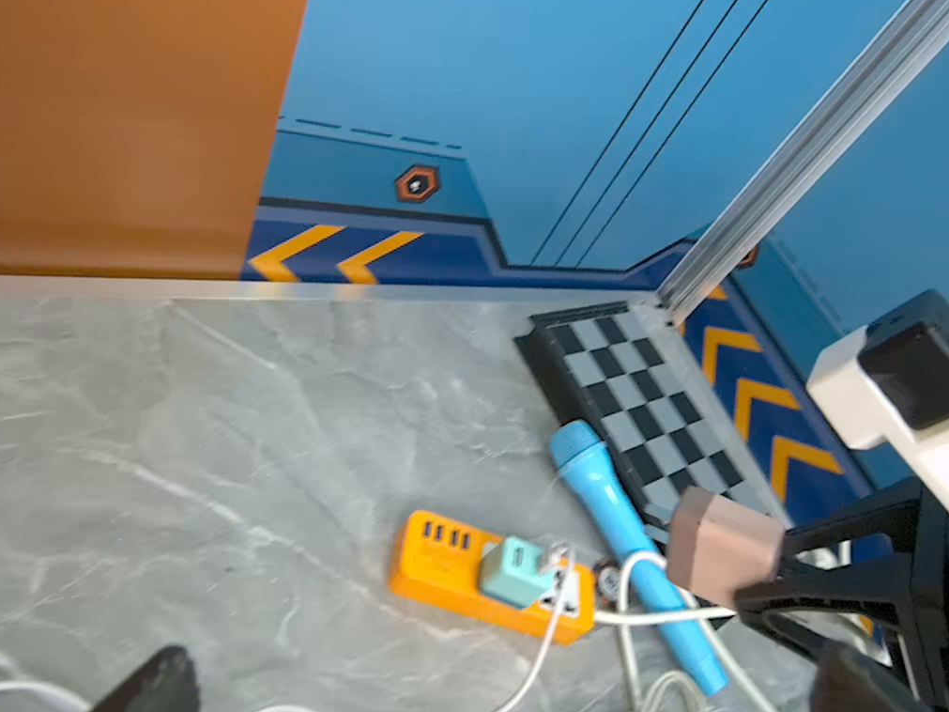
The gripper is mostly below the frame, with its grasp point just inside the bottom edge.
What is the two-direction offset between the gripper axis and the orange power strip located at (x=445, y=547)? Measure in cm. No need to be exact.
Left 5 cm / down 26 cm
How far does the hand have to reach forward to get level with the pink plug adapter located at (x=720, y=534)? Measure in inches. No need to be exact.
6 in
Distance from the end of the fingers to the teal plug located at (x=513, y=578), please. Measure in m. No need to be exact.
0.35 m
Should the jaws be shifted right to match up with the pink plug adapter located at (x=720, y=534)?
Yep
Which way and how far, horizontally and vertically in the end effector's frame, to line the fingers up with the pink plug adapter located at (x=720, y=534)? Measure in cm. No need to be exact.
Right 9 cm / down 12 cm
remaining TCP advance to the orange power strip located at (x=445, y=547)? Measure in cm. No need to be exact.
28 cm
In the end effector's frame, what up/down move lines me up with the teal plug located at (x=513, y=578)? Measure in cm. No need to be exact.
Down 25 cm
